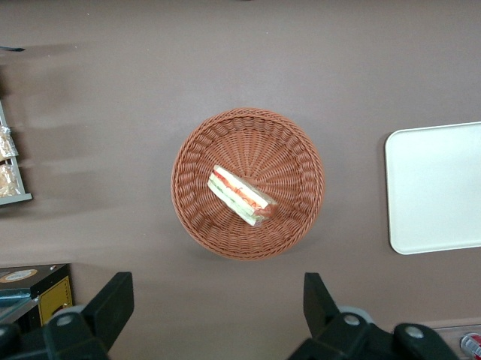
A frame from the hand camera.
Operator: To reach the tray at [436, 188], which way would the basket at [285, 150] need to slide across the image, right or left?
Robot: Right.
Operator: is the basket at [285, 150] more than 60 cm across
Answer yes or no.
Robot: No.
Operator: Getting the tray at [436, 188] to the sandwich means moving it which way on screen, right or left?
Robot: Left.
